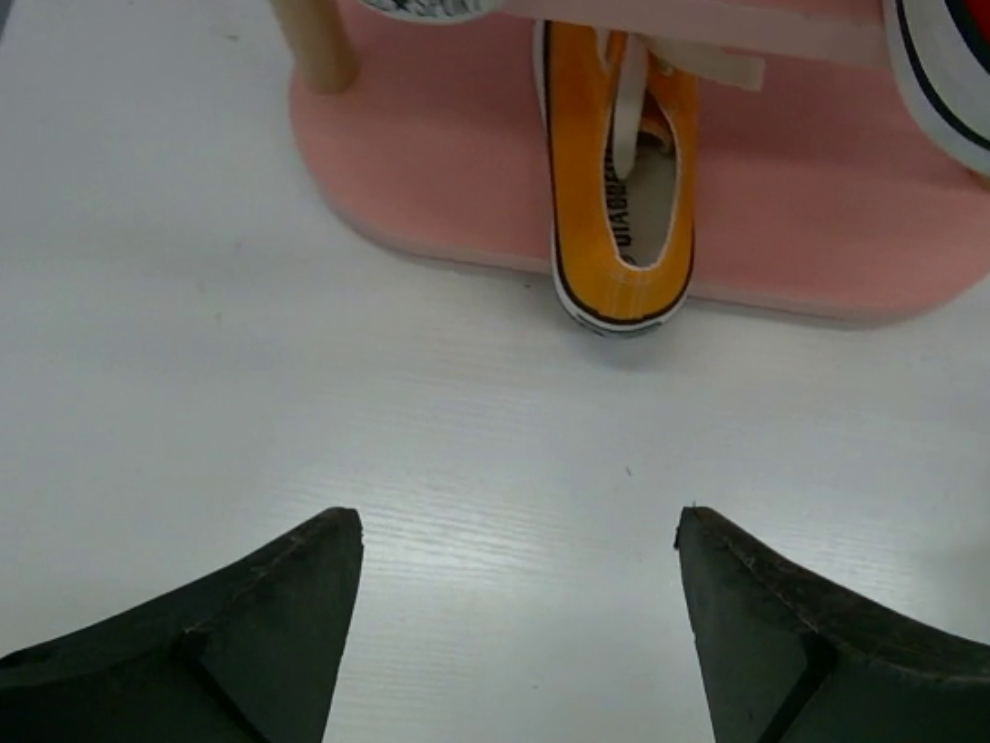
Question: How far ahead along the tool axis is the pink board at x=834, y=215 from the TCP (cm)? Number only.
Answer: 24.0

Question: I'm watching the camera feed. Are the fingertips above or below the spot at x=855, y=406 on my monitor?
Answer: below

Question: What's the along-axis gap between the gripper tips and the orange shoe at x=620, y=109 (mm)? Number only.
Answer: 213

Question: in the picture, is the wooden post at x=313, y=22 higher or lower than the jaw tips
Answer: higher

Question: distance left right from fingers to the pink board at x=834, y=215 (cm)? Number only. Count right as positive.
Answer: 15.6

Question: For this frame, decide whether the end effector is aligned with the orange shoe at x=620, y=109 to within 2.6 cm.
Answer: no

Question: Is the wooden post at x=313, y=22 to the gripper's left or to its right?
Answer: left

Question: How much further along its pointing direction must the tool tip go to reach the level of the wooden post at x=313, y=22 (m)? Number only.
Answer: 0.278

